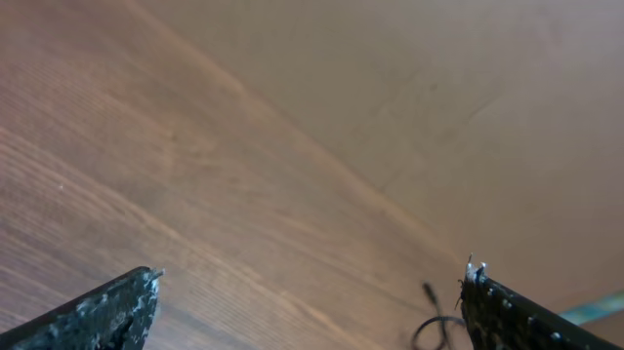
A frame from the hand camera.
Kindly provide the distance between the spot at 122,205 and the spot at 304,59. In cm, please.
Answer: A string stretched from the spot at 122,205 to the spot at 304,59 would measure 41 cm.
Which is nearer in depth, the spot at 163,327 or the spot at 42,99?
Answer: Of the spot at 42,99 and the spot at 163,327, the one nearer the lens is the spot at 163,327.
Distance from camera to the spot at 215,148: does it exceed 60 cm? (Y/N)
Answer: N
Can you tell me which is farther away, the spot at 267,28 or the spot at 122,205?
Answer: Looking at the spot at 267,28 and the spot at 122,205, the one further back is the spot at 267,28.
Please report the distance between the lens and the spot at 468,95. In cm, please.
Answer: From where the picture was taken, the spot at 468,95 is about 59 cm away.
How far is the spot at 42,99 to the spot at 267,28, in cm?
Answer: The spot at 42,99 and the spot at 267,28 are 37 cm apart.
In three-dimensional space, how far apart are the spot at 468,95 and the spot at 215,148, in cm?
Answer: Measured in 3D, the distance from the spot at 468,95 to the spot at 215,148 is 47 cm.
